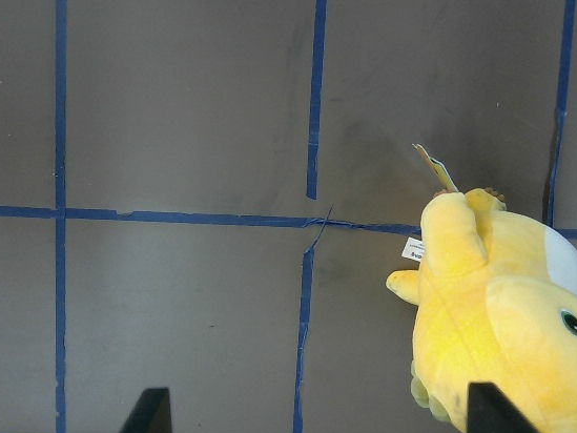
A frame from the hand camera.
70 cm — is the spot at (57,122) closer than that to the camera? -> yes
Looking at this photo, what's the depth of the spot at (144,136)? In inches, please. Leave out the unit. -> 18.3
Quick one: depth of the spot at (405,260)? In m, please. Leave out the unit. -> 0.482
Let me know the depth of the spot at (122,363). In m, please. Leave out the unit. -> 0.486
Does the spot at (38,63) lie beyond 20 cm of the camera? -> yes
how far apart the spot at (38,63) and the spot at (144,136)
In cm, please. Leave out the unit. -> 12.0
